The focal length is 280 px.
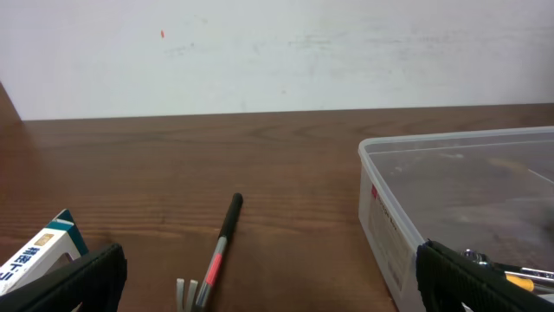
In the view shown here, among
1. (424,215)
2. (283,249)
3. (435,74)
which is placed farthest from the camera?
(435,74)

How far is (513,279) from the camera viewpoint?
25.0 centimetres

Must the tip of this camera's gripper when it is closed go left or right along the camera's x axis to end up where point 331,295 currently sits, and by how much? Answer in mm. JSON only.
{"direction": "right", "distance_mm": 50}

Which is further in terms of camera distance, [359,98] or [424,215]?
[359,98]

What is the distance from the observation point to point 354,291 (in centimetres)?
26.0

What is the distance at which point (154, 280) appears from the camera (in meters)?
0.276

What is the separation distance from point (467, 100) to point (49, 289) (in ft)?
2.449

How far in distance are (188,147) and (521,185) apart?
0.496 meters

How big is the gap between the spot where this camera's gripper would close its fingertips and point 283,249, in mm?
220

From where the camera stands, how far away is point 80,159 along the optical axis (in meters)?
0.480

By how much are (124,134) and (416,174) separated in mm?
523

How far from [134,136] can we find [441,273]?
0.582 m

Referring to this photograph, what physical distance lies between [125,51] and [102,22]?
62mm

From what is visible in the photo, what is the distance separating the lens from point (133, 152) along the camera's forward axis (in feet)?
1.615

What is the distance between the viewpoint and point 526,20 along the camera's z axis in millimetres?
536

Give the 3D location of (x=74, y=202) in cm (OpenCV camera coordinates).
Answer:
(-28.2, 6.3, 38.4)

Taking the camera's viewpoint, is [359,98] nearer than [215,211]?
No

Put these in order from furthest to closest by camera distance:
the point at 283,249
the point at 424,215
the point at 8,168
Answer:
the point at 8,168 > the point at 424,215 > the point at 283,249

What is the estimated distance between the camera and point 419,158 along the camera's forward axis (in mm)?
307

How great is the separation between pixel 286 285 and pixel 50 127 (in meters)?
0.623

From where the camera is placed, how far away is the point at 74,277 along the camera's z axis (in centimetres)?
6.8

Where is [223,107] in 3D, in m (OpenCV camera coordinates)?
(-0.121, -0.107, 0.619)

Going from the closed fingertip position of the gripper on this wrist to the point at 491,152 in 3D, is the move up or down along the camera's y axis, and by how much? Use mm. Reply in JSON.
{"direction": "up", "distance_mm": 39}

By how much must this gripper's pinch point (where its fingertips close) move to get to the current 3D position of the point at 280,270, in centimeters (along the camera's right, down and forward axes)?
(0.3, 8.1, 18.7)

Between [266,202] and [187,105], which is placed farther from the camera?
[187,105]

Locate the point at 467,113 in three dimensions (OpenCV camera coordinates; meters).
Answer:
(0.403, -0.093, 0.593)

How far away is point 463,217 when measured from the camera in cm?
33.5
